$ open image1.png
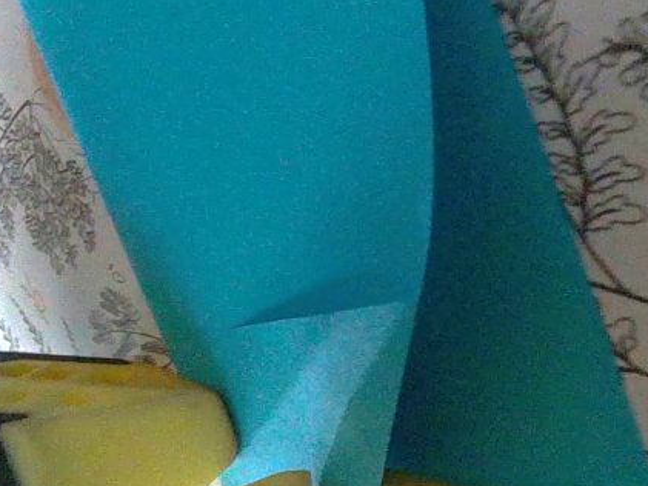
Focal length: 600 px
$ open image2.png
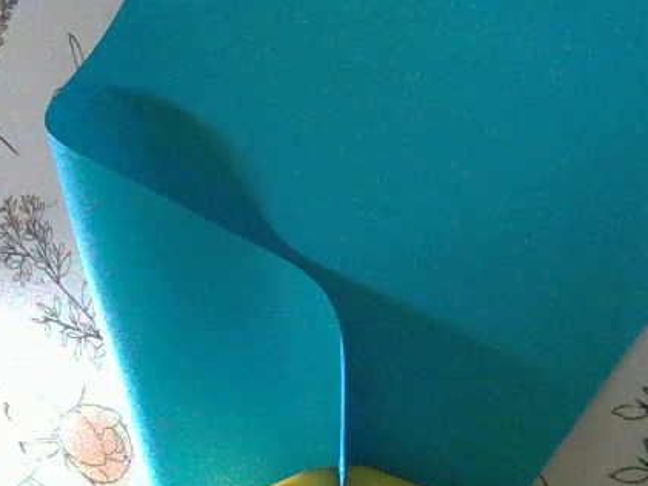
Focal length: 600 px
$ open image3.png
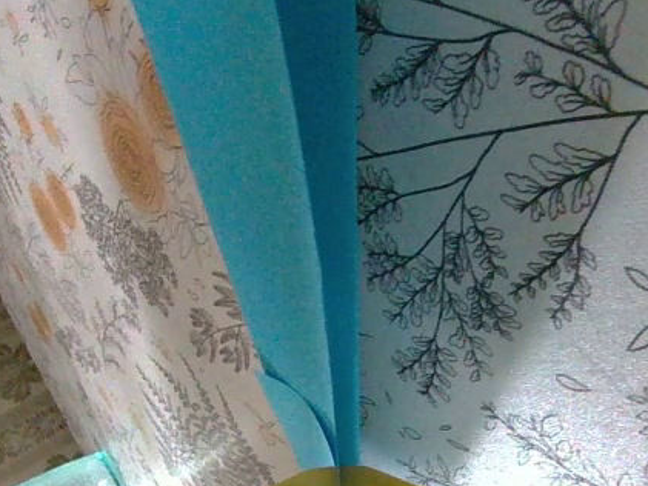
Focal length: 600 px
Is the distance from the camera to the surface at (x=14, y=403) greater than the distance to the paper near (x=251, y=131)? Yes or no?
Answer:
Yes
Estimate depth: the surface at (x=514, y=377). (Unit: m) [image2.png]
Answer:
0.080
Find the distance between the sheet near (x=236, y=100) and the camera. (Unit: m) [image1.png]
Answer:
0.093
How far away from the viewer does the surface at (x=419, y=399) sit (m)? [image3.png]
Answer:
0.130
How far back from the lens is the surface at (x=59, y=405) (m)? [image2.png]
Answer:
0.120
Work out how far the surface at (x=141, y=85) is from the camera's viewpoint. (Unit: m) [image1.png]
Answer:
0.110
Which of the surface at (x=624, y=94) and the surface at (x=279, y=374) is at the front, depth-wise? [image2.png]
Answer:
surface at (x=624, y=94)
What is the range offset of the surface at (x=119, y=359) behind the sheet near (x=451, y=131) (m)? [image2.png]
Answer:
0.026
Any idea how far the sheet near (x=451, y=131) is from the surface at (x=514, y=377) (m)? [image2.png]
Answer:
0.035
